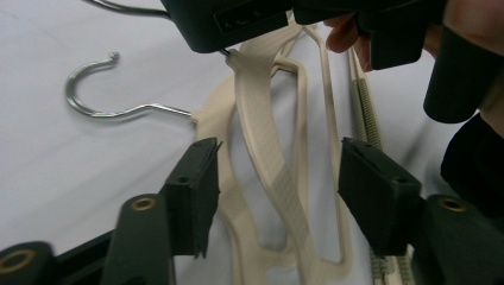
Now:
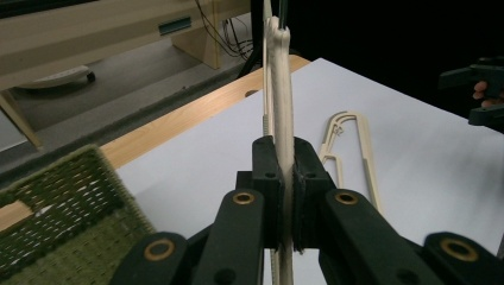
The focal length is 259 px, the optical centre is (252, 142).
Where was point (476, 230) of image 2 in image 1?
out of view
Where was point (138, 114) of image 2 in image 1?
out of view
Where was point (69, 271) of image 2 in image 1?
out of view
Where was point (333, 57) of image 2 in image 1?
out of view
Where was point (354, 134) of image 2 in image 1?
hidden
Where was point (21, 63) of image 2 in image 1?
out of view
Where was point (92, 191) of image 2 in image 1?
out of view
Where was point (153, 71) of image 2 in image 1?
out of view
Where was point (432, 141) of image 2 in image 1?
hidden
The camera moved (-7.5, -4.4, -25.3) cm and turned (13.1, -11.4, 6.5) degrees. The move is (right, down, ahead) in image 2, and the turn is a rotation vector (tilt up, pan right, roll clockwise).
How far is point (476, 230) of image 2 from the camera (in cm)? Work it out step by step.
Same point in image 1: out of view, so can't triangulate
Depth ≈ 37.0 cm
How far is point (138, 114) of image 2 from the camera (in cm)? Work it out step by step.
Same point in image 1: out of view, so can't triangulate
Depth ≈ 148.4 cm
